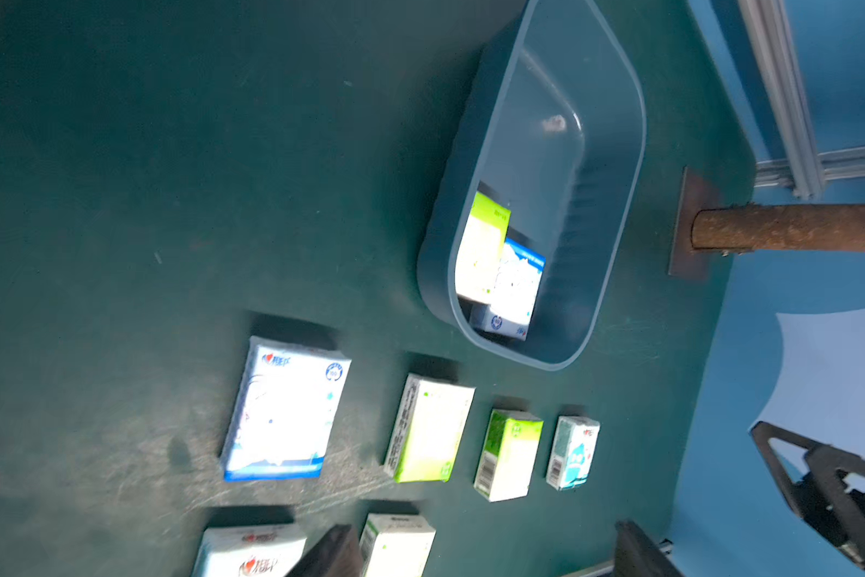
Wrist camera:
How far does the hand have to reach forward to get level with the box seen at (437, 402)? No need to be exact.
The approach-axis offset between the TCP and the box seen at (437, 402) is 16 cm.
Lateral shift needed to align the end effector with the box seen at (437, 402)? No need to be exact.
The side-to-side move that centers the gripper on the box seen at (437, 402) is 4 cm left.
